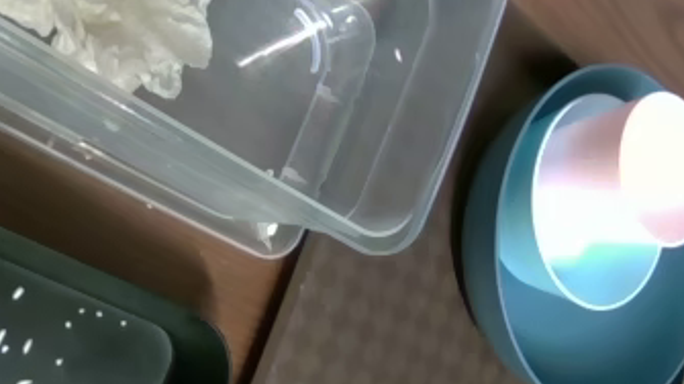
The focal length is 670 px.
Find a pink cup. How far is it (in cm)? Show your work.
Location: (625, 172)
Opposite edges: (617, 108), (628, 242)
Size in pixels = sqrt((628 - 617)^2 + (242 - 108)^2) = 134 px
True size ≈ 6.6 cm
Depth = focal length * true size / size in pixels = 670 * 6.6 / 134 = 33.0 cm
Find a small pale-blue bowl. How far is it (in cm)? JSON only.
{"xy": [599, 358], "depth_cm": 41.3}
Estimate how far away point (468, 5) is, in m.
0.26
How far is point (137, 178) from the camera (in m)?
0.29
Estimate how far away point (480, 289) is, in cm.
36.5
